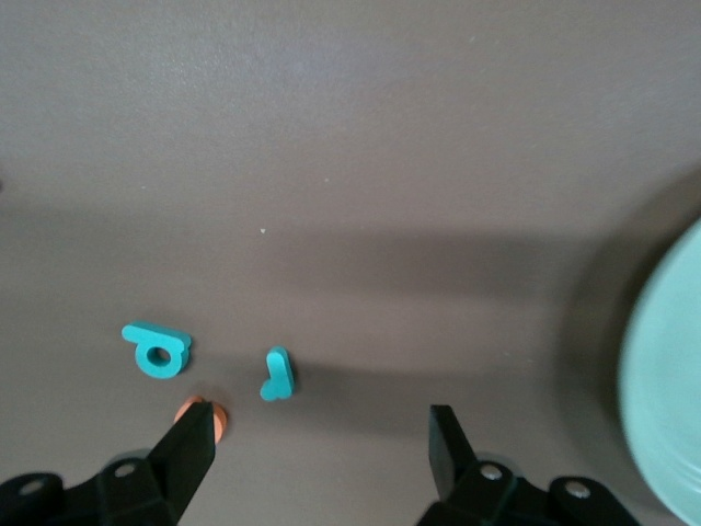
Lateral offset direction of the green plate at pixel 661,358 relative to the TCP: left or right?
Right
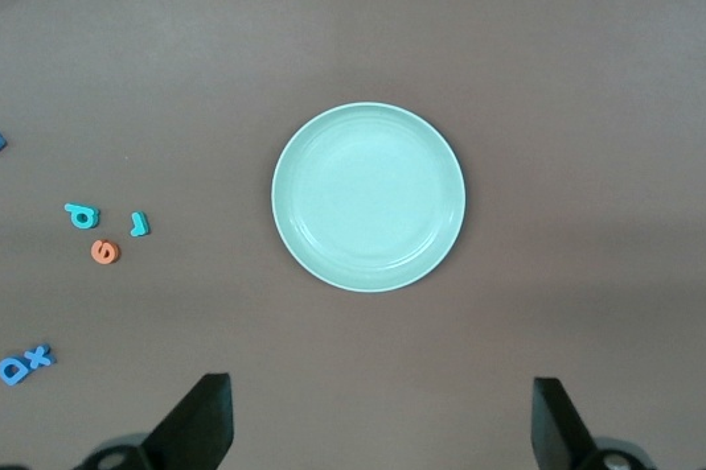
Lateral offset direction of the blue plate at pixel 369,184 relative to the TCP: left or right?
Left
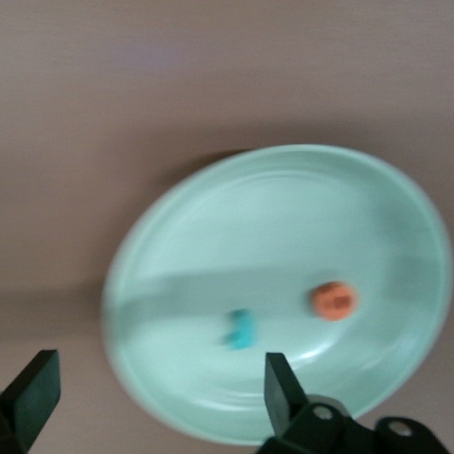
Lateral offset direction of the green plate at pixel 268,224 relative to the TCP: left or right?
Right
